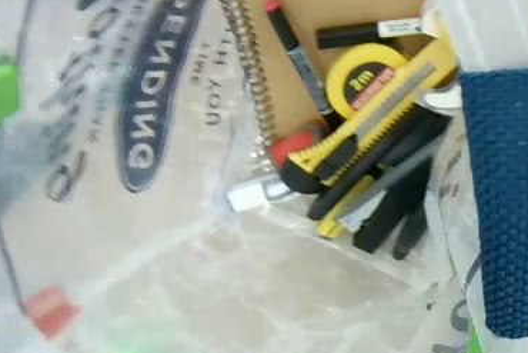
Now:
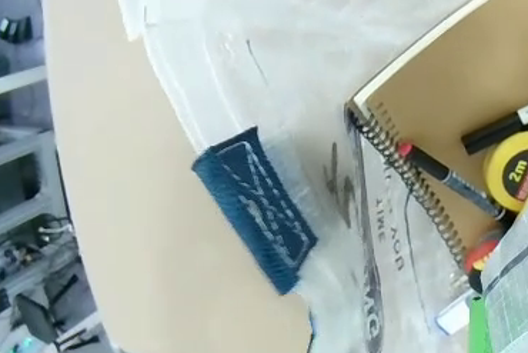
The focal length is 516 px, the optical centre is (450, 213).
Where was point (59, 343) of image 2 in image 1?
out of view
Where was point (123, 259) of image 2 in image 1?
out of view
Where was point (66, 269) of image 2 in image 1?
out of view
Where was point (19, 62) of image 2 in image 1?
out of view
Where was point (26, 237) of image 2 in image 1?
out of view
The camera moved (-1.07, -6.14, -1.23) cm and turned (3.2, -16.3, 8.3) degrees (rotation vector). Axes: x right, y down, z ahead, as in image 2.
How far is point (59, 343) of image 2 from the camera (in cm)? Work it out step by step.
Same point in image 1: out of view, so can't triangulate
Depth by eye ≈ 139.2 cm
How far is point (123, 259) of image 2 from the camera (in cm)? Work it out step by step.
Same point in image 1: out of view, so can't triangulate
Depth by eye ≈ 55.9 cm
